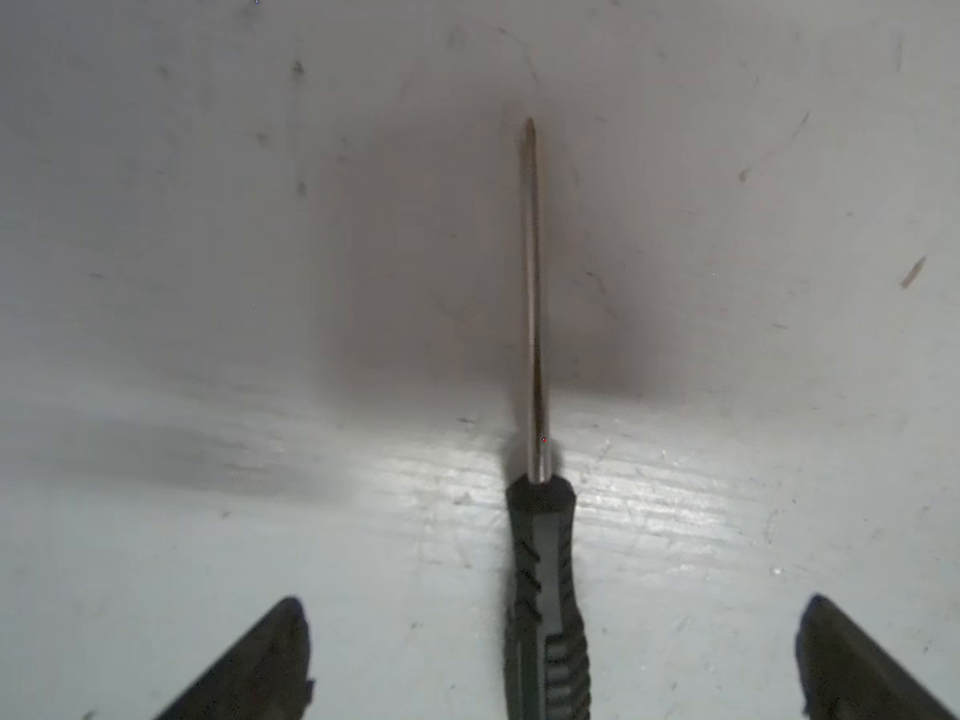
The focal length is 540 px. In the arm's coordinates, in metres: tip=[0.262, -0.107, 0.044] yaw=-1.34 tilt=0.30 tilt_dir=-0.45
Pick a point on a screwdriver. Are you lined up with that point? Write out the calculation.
Screwdriver: at (544, 643)
Going straight down, the gripper lands at: (524, 541)
Gap right in the image ≈ 0.005 m
Gap up in the image ≈ -0.024 m
Image right, in the arm's axes = (cos(yaw), sin(yaw)) = (cos(-1.34), sin(-1.34)) = (0.229, -0.973)
Image up, in the arm's axes = (-sin(yaw), cos(yaw)) = (0.973, 0.229)
Move = gap right × image right + gap up × image up = 0.005 × (0.229, -0.973) + (-0.024) × (0.973, 0.229) = (-0.022, -0.010) m
Goal = tip + move = (0.262, -0.107) + (-0.022, -0.010) = (0.240, -0.117) m
Distance to move = √((-0.022)² + (-0.010)²) = 0.024 m
Lined up (within 0.02 m)? 0.024 ≥ 0.02, so no
